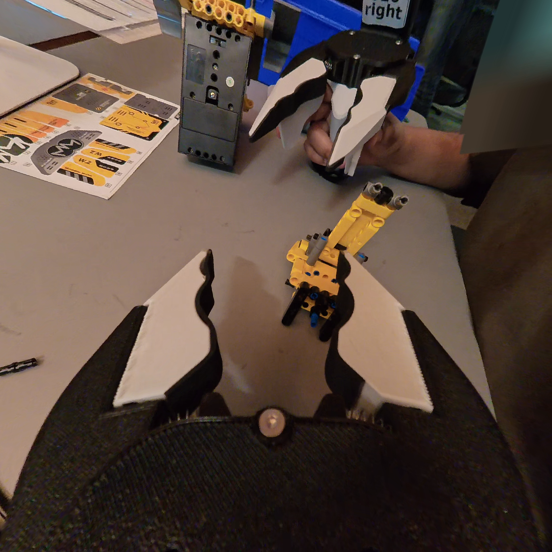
**Question:** Can you tell how far the sticker sheet @ (80, 134) is from the camera?
**Answer:** About 23.5 cm

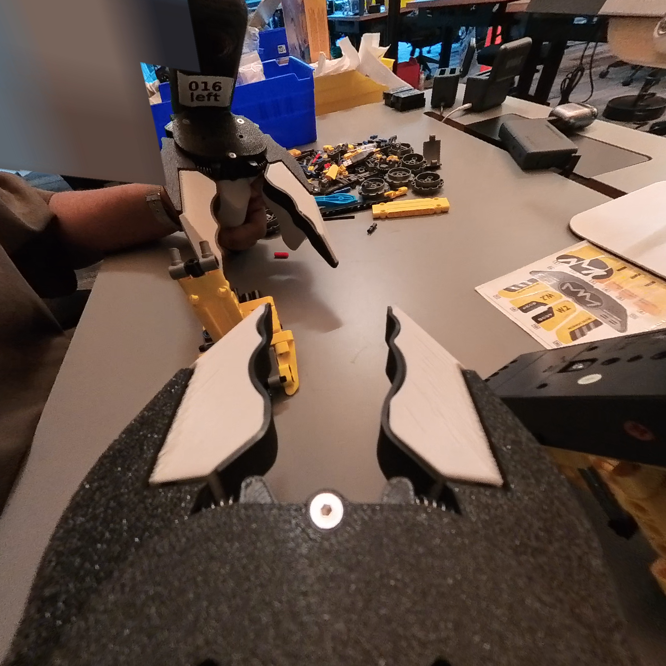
**Question:** Can you tell how far the yellow beam @ (410, 208) is from the camera?
**Answer:** About 32.8 cm

